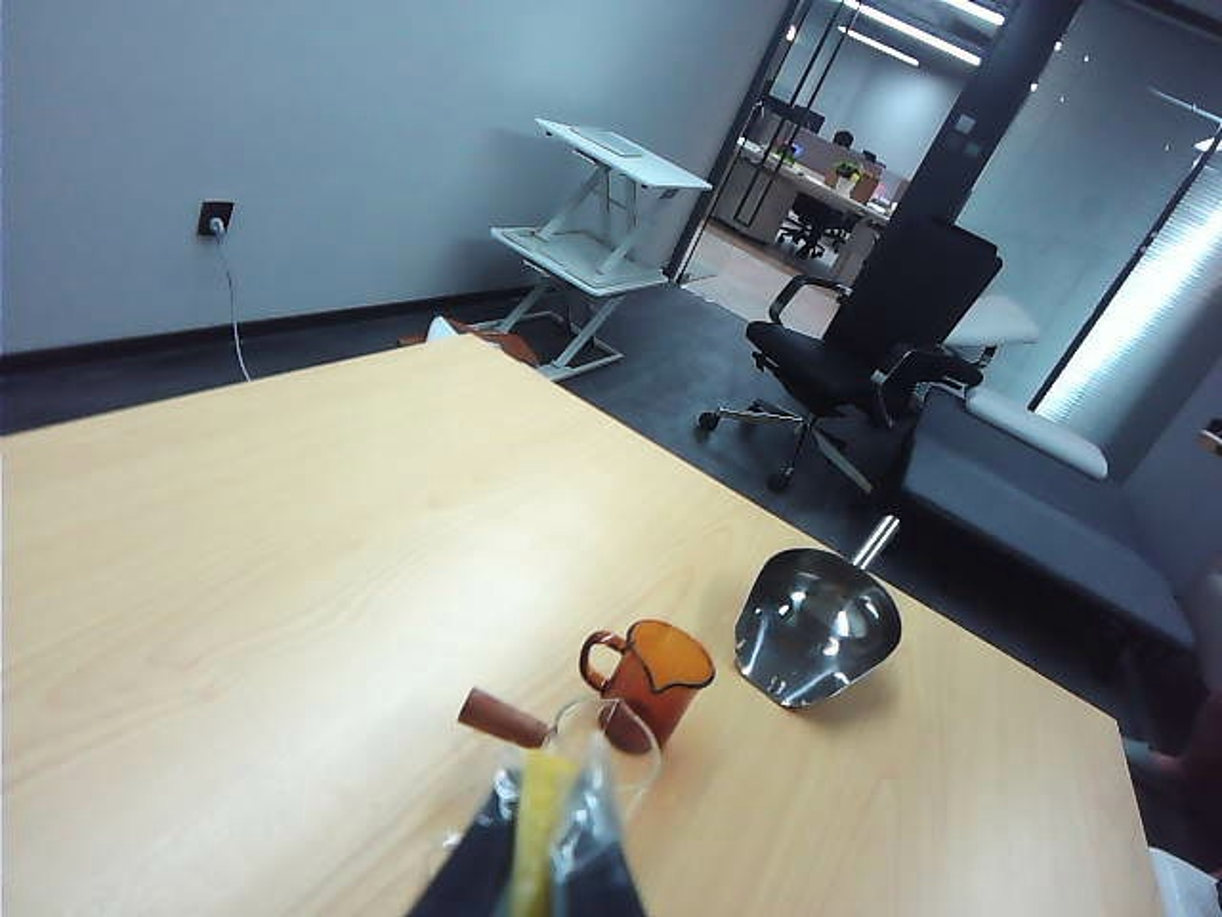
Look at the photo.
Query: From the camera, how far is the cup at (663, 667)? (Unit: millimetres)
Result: 517 millimetres.
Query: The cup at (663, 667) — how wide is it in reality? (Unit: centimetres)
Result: Something like 6.6 centimetres.
